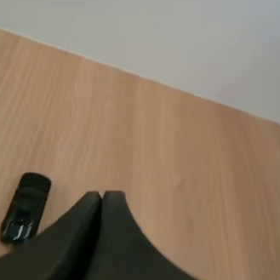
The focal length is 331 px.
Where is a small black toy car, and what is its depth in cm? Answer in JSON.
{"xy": [26, 208], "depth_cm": 26.8}
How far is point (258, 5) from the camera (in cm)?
38.8
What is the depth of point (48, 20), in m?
0.411
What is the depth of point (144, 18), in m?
0.405
